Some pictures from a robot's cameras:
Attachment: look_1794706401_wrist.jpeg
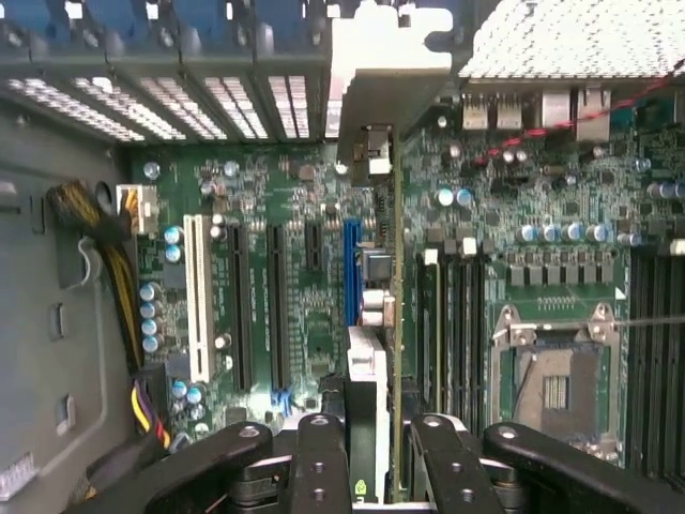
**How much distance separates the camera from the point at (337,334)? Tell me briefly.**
It's about 23.3 centimetres away.

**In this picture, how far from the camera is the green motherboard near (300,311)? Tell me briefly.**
Approximately 23.1 centimetres.

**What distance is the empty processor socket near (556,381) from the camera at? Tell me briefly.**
I'd estimate 24.1 centimetres.

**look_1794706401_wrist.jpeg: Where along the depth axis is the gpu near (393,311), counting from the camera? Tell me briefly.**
Approximately 13.4 centimetres.

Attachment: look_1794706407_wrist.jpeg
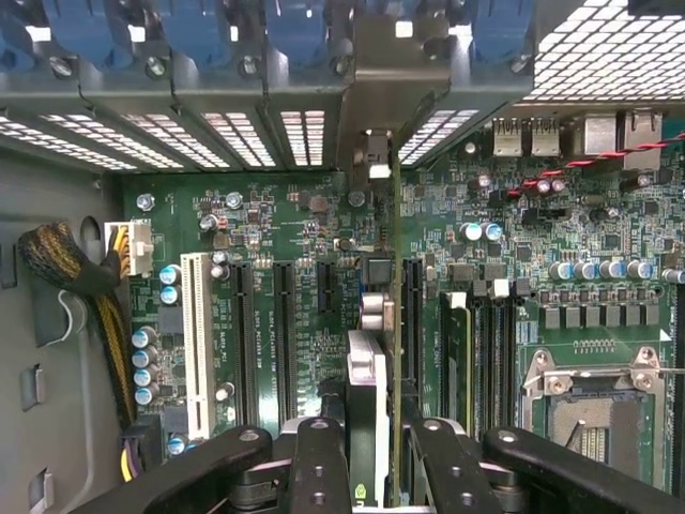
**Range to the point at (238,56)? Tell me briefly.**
I'd estimate 9.1 centimetres.

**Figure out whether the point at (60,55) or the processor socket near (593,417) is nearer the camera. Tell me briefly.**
I'd say the point at (60,55).

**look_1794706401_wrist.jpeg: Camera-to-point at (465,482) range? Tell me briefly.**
I'd estimate 8.0 centimetres.

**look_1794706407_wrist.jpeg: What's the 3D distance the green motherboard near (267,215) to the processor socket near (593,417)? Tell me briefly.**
Straight line: 19.5 centimetres.

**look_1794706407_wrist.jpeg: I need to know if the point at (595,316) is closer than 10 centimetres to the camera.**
No.

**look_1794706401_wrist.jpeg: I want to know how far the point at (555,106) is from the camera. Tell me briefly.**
The camera is 20.3 centimetres from the point at (555,106).

